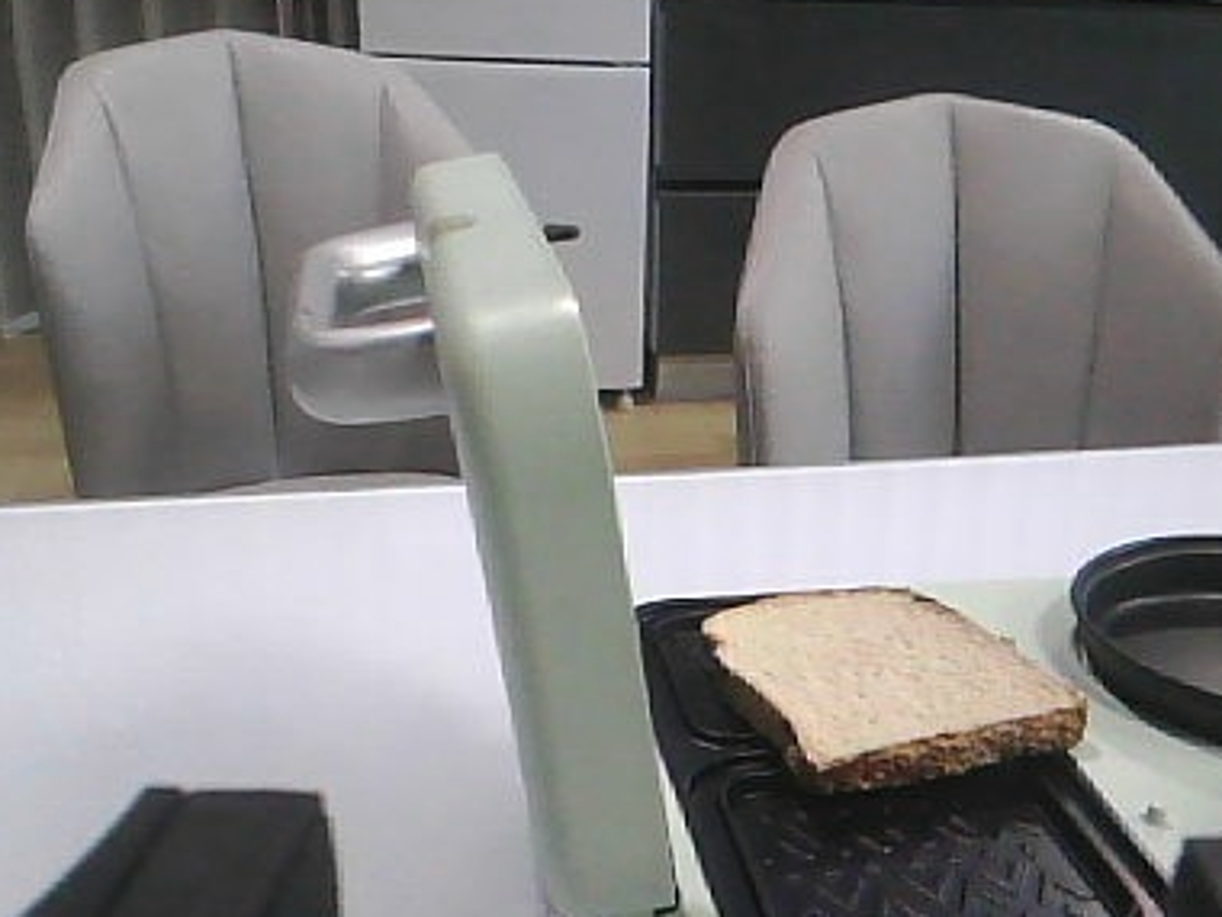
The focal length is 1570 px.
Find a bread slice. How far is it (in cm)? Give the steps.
Location: (873, 686)
Endpoints: (735, 701), (1039, 667)
Apparent span = √((1039 - 735)² + (701 - 667)²) = 306 px
Physical span ≈ 10.9 cm
Depth = focal length × physical span / apparent span = 1570 × 10.9 / 306 = 55.9 cm
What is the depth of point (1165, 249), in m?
1.42
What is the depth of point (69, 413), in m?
1.53
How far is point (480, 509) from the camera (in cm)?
33.3
